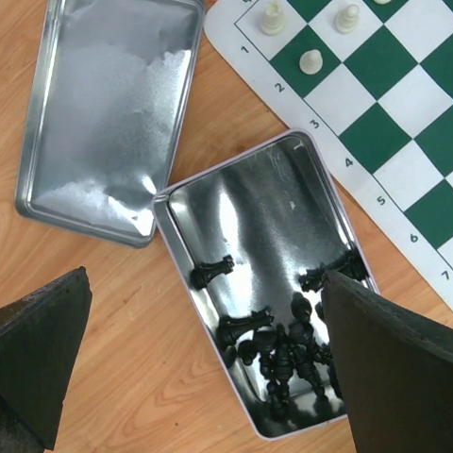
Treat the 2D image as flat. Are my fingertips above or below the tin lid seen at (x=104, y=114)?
Below.
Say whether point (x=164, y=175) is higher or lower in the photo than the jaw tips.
Higher.
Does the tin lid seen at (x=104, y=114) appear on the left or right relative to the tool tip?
Left.
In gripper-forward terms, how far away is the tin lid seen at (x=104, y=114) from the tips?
Around 7.4in.
